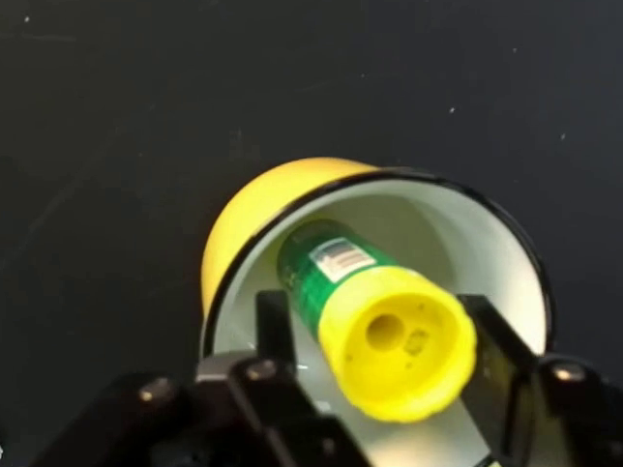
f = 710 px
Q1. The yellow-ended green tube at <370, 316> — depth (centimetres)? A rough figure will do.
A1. About 15 centimetres.

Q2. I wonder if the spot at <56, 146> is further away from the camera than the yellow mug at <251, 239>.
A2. yes

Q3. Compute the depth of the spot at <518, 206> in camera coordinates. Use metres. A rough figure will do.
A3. Somewhere near 0.28 metres.

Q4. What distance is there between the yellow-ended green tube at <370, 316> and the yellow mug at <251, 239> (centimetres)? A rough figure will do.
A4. I get 4 centimetres.

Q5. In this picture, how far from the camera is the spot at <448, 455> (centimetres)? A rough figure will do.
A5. It's 21 centimetres away.

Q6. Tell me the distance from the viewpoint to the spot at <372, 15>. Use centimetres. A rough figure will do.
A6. That's 26 centimetres.

